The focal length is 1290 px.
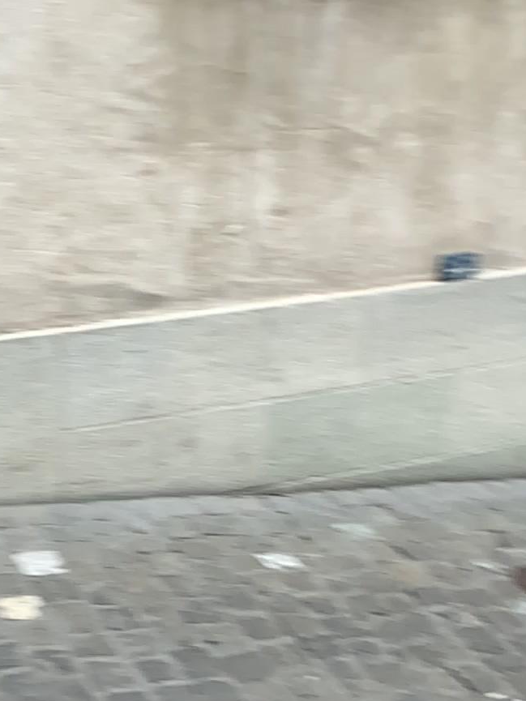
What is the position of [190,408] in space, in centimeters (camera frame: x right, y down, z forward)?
(-19, 15, 341)

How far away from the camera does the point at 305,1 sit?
10.6 feet

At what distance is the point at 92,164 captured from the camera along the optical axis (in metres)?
3.05

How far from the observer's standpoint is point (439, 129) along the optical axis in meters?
3.40

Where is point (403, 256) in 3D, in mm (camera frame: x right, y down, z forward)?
(367, -246, 3439)

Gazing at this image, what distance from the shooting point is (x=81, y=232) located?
3101 millimetres

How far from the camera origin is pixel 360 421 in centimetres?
363

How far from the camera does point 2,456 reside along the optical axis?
10.5 feet

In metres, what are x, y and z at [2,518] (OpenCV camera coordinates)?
(-0.65, 0.42, 3.18)

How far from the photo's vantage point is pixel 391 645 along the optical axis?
2.95 meters

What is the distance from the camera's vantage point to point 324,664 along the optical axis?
9.27ft

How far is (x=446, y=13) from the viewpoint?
133 inches
